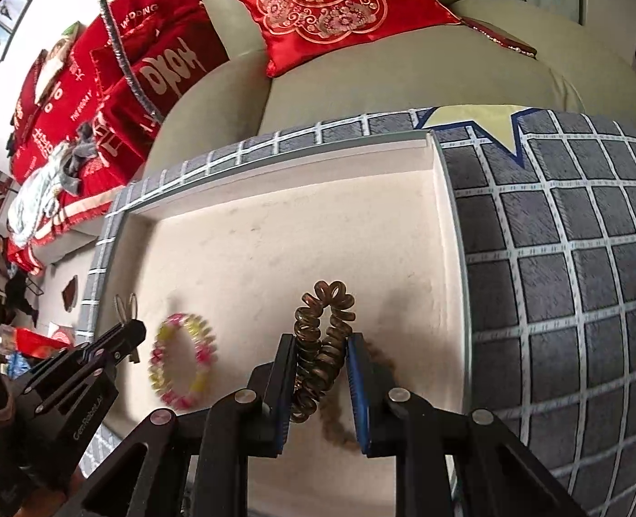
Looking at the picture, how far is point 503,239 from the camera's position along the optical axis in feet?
0.440

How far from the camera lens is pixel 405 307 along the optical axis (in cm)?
14.1

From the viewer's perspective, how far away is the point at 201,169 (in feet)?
0.845

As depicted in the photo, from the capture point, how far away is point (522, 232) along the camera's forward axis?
13.1 cm

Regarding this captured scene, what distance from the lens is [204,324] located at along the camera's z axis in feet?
0.602

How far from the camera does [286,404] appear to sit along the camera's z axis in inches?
3.07

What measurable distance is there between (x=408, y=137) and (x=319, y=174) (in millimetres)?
65

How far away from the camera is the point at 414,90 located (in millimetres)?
313

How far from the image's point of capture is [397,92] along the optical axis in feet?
1.061

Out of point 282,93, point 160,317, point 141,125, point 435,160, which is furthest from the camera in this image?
point 141,125

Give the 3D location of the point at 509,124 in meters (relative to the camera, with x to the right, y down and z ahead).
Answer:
(0.141, -0.102, 0.155)

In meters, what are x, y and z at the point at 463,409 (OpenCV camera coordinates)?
(0.058, 0.059, 0.089)

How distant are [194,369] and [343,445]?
0.372 feet

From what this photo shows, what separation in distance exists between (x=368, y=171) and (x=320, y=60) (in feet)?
1.390

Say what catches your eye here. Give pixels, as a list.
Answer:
- red velvet bedding [145,43]

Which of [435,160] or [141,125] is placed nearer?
[435,160]

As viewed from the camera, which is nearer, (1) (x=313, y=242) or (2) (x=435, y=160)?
(2) (x=435, y=160)

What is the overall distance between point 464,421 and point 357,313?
3.57 inches
